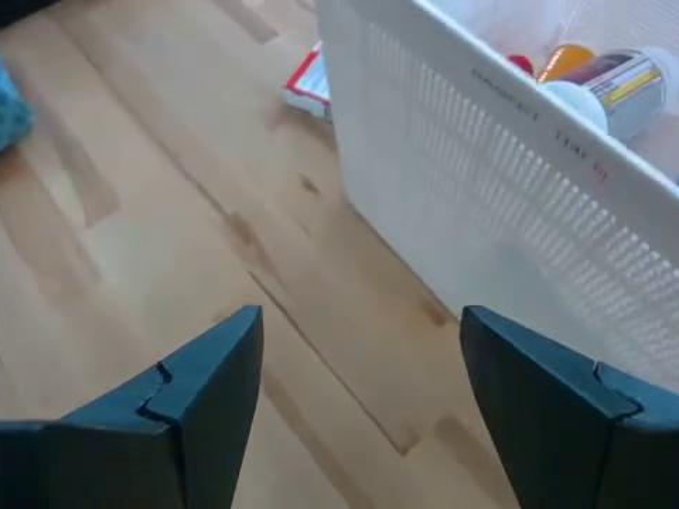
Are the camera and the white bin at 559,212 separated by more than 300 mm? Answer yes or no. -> no
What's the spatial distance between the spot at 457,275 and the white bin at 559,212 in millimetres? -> approximately 114 mm
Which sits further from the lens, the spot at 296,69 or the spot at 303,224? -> the spot at 296,69
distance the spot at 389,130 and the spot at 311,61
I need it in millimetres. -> approximately 224 mm
